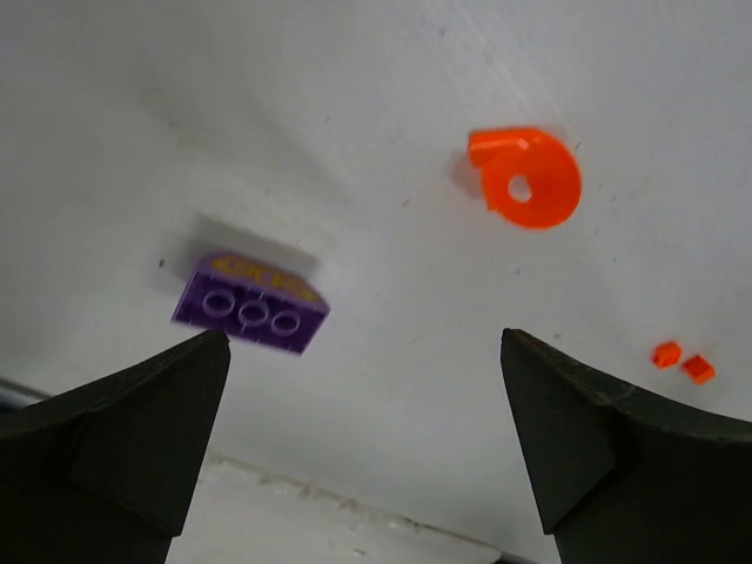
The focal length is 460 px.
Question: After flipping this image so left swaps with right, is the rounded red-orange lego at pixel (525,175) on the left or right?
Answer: Left.

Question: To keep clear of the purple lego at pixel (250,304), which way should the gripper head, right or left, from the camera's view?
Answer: Right.

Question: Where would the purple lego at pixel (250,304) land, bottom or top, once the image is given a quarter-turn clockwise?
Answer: Top.

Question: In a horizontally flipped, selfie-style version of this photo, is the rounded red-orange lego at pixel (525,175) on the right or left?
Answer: Left.

